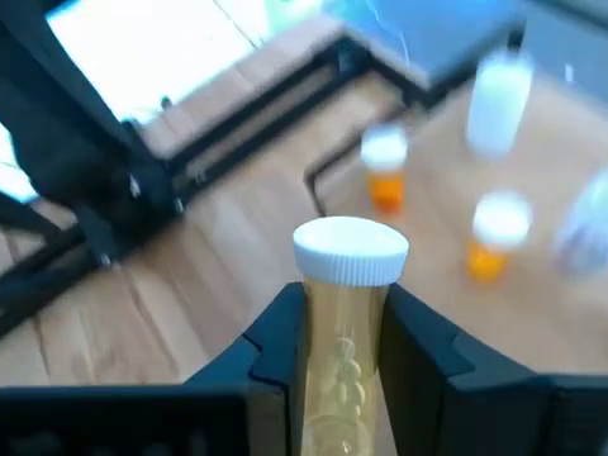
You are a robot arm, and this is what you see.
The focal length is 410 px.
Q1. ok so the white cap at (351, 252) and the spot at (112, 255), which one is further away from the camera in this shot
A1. The spot at (112, 255) is further.

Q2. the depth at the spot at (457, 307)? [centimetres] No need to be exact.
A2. 25 cm, roughly.

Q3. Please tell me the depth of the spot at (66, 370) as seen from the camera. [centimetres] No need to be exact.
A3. Looks like 45 cm.

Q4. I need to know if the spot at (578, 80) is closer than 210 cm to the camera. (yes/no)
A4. yes

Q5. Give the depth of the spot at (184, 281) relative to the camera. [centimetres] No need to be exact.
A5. I'd say 47 cm.

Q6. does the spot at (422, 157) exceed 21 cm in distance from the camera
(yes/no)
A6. yes

